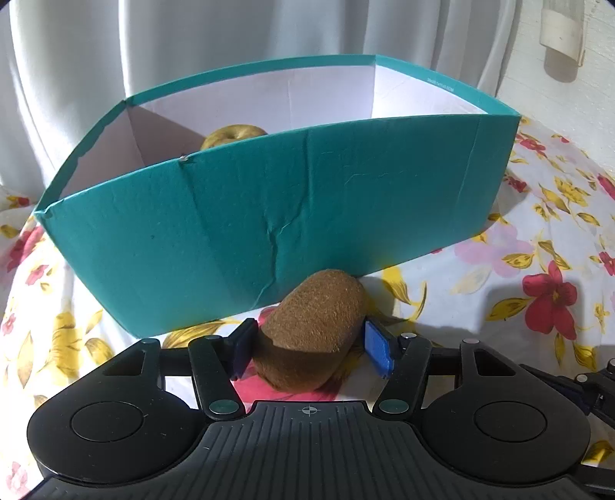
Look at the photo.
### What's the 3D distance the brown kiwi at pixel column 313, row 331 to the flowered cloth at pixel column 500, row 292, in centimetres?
The distance is about 14.4 cm.

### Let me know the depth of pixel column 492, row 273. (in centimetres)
The depth is 18.3 cm.

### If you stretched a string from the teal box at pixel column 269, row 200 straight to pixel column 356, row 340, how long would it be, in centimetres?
I'd say 8.9 cm.

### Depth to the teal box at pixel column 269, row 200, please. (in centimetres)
Roughly 12.0 cm from the viewpoint.

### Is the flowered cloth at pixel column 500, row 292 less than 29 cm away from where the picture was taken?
yep

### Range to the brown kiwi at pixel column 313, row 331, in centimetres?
12.1 cm.

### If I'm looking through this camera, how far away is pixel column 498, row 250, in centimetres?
About 19.8 cm.

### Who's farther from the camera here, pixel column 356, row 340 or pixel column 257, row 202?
Pixel column 356, row 340, it's more distant.

